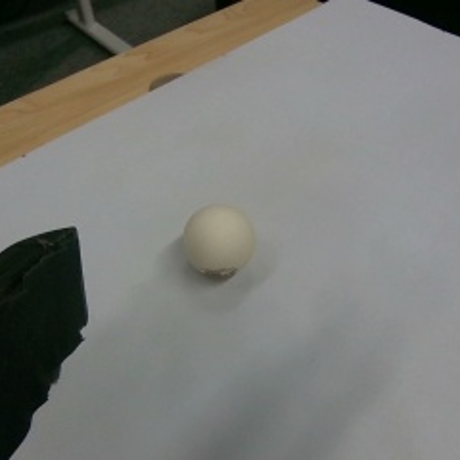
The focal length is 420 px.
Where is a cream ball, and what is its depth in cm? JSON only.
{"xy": [219, 238], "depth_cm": 21.7}
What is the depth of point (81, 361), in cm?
20.7
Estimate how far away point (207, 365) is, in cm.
20.9
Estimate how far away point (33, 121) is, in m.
0.35
